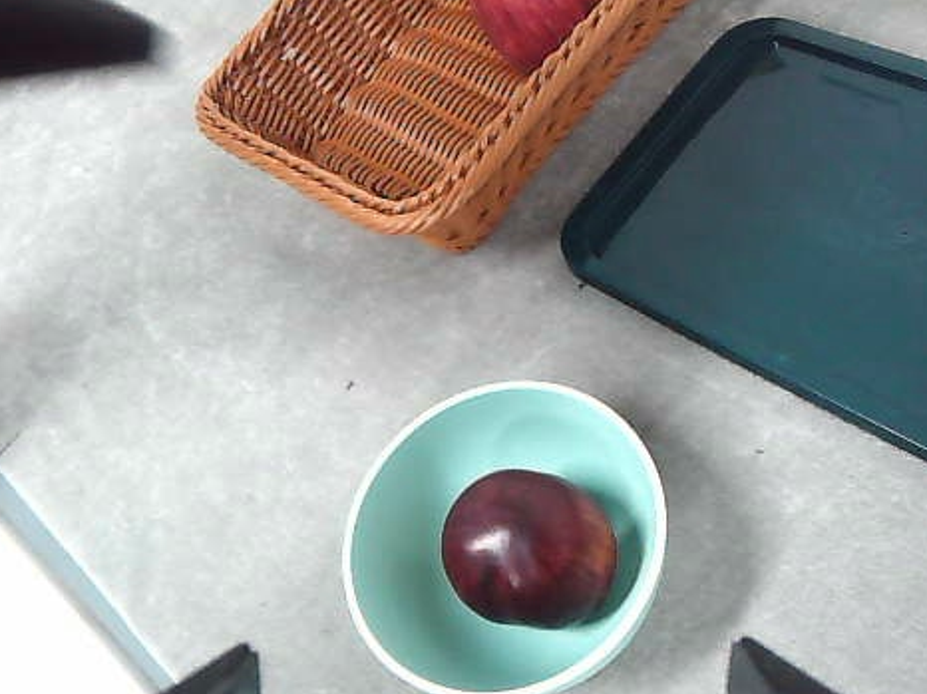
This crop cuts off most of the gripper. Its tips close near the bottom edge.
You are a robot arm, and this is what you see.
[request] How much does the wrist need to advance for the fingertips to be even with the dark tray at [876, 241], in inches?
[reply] 10.8
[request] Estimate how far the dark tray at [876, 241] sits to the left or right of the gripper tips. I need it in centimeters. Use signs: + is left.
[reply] -15.8
